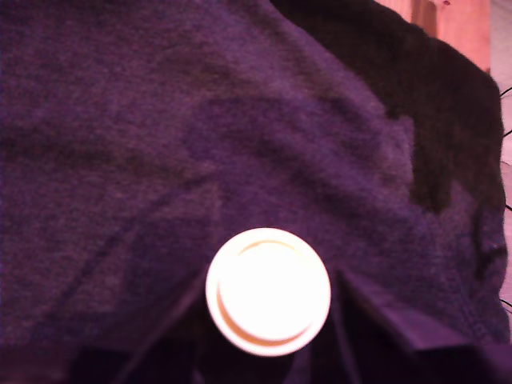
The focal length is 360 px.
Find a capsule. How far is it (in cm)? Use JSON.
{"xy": [268, 291], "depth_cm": 10.1}
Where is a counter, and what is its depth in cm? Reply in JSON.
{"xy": [161, 119], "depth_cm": 16.4}
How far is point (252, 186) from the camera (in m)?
0.159
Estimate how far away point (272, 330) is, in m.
0.098
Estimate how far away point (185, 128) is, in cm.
16.4
